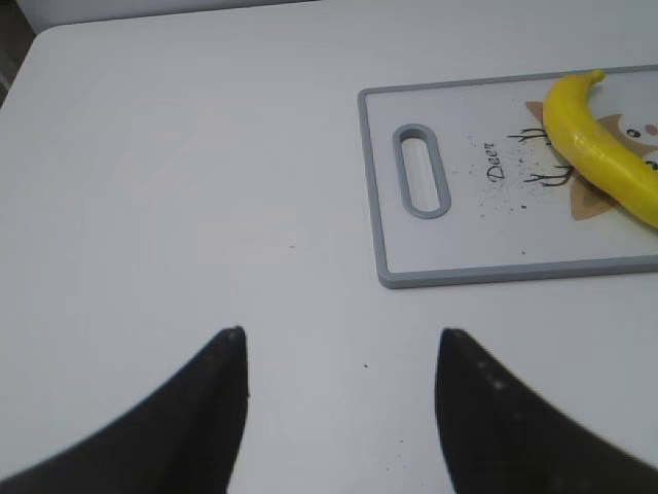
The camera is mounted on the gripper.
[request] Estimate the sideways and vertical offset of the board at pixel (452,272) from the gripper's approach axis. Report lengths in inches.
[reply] right: 3.5, down: 3.6
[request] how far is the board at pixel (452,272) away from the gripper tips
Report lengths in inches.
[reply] 11.0
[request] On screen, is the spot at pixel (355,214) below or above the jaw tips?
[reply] above
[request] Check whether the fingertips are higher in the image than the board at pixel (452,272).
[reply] no
